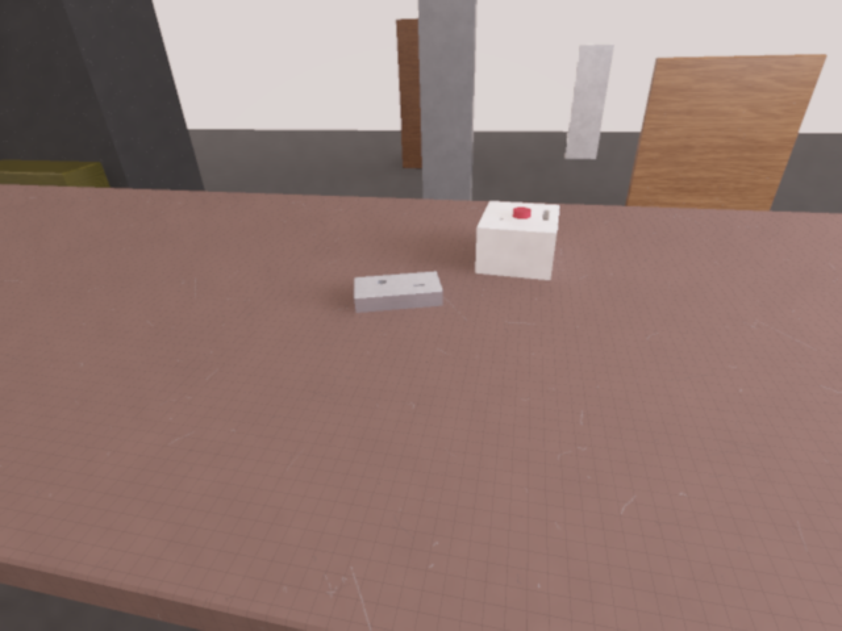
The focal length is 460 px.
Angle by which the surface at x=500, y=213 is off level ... 0°
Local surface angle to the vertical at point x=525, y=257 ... 0°
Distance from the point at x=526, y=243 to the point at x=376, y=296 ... 169mm
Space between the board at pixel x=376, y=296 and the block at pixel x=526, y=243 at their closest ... 53mm
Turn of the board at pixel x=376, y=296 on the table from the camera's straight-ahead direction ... 84°
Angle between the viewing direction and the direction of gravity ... 59°
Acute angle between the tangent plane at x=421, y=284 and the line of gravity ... 90°
